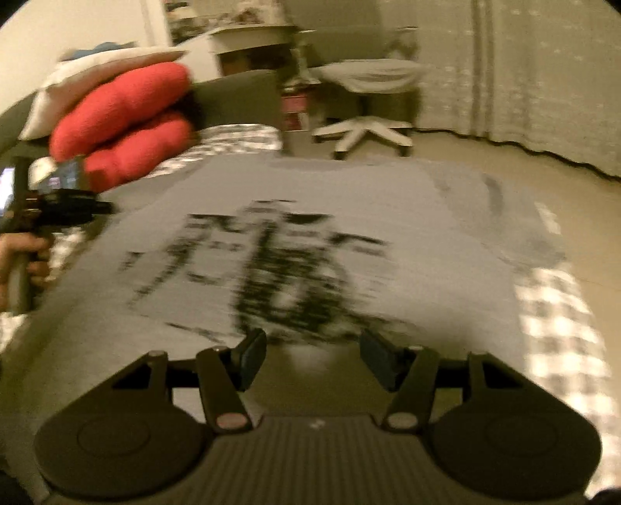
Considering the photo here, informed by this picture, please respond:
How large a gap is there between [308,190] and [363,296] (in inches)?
6.43

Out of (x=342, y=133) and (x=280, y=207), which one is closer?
(x=280, y=207)

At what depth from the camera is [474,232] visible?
22.3cm

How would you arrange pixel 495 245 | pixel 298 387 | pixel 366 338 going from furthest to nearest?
pixel 495 245, pixel 298 387, pixel 366 338

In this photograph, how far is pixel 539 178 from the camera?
1.103m

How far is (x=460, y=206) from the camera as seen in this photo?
250mm

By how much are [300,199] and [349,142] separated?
3.959 feet

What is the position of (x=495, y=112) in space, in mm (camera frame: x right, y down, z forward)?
(1022, -887, 1245)

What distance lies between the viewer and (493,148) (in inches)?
53.77

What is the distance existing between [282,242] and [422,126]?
169.1 centimetres

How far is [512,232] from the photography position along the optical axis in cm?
21.6

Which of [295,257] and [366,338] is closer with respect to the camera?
[366,338]

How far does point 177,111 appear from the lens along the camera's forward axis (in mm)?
579

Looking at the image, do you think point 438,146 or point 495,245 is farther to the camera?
point 438,146

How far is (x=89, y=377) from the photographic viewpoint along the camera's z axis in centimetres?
16.4

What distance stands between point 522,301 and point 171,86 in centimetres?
69.4

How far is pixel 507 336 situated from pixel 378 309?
91mm

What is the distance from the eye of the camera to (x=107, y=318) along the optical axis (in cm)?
20.8

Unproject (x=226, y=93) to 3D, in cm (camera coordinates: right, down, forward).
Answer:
(-21.2, -40.5, 55.9)

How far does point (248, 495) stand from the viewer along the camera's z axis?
0.035m

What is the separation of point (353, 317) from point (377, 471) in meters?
0.141

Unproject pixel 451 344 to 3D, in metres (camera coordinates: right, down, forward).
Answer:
(0.080, 0.046, 0.155)

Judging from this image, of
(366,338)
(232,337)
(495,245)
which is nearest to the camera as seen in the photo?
(366,338)
